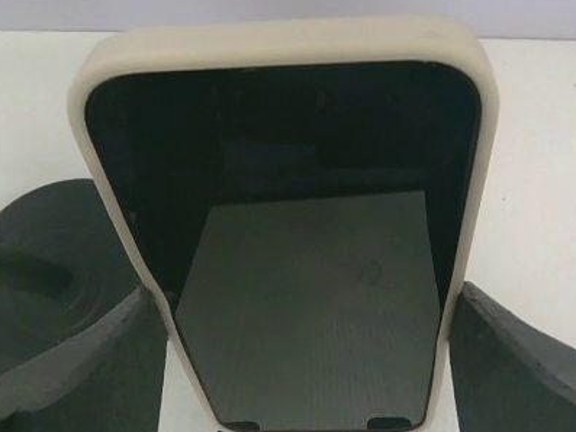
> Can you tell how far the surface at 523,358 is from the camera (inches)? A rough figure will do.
4 in.
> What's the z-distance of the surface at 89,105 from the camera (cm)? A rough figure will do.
10 cm.
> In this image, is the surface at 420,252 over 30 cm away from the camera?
No.
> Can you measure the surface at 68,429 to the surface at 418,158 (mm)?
72 mm.
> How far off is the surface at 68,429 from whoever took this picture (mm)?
86 mm.
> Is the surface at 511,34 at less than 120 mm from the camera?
No.
